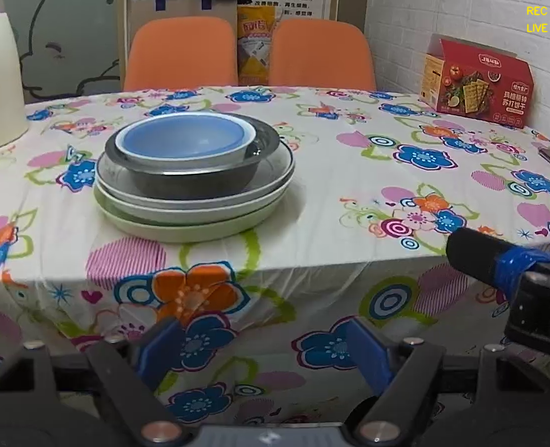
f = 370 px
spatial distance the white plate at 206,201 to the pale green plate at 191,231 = 2.6 cm
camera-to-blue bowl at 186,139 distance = 32.4 cm
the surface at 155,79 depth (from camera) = 106.5 cm
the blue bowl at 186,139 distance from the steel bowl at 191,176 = 8.3 cm
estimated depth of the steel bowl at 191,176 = 25.6 cm
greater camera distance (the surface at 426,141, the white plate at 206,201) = the surface at 426,141
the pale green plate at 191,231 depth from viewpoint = 26.7 cm
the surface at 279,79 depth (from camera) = 113.7 cm
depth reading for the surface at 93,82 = 151.7 cm
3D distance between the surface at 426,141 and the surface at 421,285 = 30.4 cm
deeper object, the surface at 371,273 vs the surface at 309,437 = the surface at 371,273
